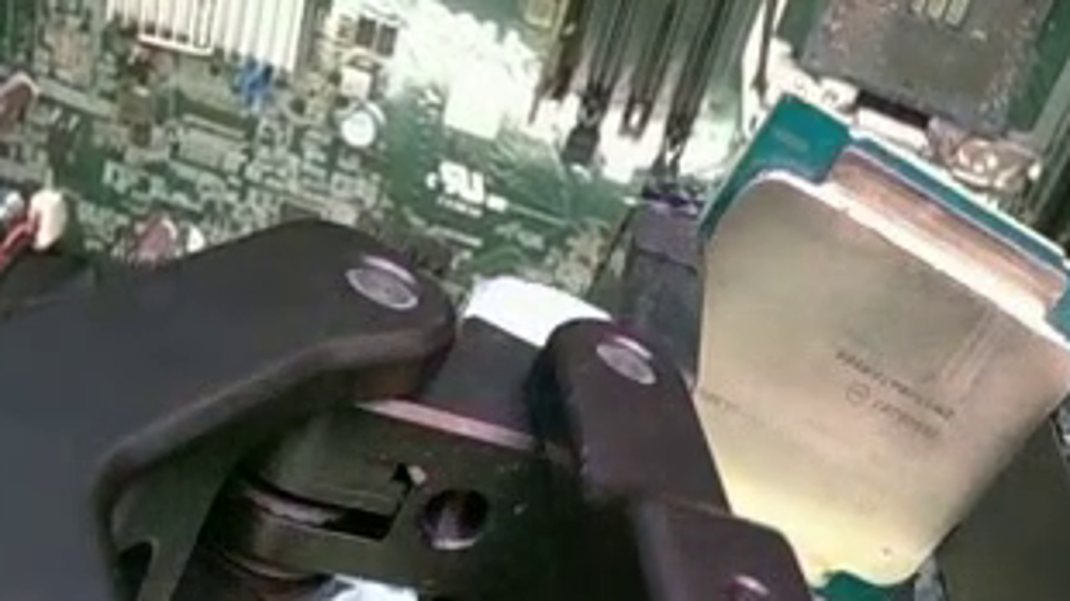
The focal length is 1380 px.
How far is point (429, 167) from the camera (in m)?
0.341
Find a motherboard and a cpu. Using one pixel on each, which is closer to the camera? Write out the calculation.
Motherboard: pixel (419, 56), depth ≈ 32.5 cm
Cpu: pixel (878, 340), depth ≈ 14.4 cm
Compare the depths: 14.4 < 32.5
Answer: cpu
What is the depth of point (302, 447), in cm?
9.8
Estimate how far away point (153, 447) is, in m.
0.079
